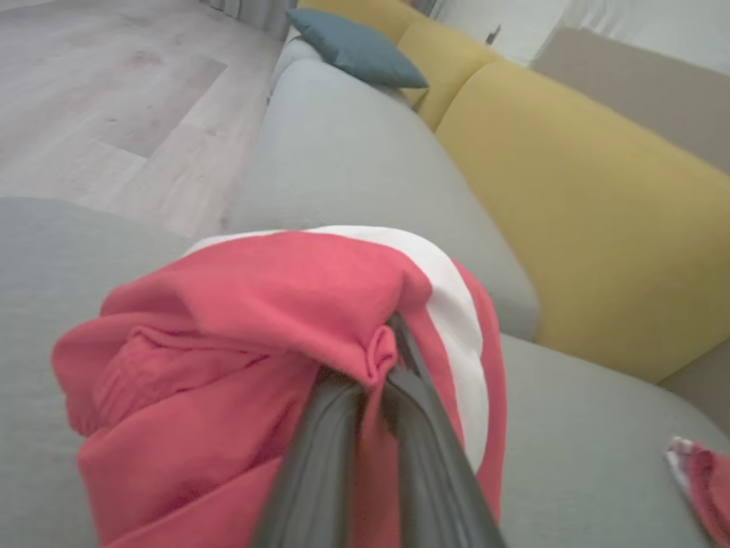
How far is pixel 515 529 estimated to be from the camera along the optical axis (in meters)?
0.246

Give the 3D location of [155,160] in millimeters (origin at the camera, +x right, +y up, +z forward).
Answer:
(-581, 314, 1038)

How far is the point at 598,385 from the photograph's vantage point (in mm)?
479

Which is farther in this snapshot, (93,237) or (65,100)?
(65,100)

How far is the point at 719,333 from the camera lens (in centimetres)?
66.4

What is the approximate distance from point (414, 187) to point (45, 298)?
60.4 cm

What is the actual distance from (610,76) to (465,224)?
95.2 centimetres

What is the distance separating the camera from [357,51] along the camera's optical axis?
55.89 inches

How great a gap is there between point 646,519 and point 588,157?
701 mm

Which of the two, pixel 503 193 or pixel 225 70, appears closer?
pixel 503 193

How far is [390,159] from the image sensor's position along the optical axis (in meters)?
0.790

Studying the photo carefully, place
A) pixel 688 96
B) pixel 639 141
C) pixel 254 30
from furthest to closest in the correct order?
pixel 254 30, pixel 688 96, pixel 639 141

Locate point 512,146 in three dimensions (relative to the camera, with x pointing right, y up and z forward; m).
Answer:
(0.407, 0.352, 1.031)

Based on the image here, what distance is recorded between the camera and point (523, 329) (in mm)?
678

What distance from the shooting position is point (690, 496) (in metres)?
0.352

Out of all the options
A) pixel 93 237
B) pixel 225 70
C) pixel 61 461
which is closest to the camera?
pixel 61 461

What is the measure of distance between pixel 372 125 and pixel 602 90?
33.90 inches

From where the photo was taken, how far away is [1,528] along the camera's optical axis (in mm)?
144

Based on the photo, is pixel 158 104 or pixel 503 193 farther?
pixel 158 104

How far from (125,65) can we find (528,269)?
5.250 feet

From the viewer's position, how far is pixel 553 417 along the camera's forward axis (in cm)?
36.6

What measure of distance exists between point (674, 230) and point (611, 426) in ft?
1.228

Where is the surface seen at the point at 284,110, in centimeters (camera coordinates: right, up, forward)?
(-18.4, 37.2, 86.1)
